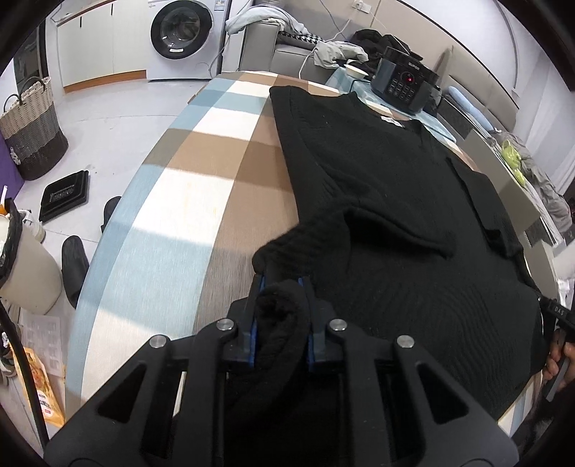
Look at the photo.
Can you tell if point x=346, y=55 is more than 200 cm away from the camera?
No.

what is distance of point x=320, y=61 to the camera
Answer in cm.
It's 111.3 cm away.

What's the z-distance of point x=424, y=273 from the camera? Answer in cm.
Looks like 15.8 cm.

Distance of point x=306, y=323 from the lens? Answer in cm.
Its depth is about 8.5 cm.

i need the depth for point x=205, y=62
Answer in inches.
The depth is 50.4 in.

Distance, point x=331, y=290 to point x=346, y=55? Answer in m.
Just about 1.529 m.

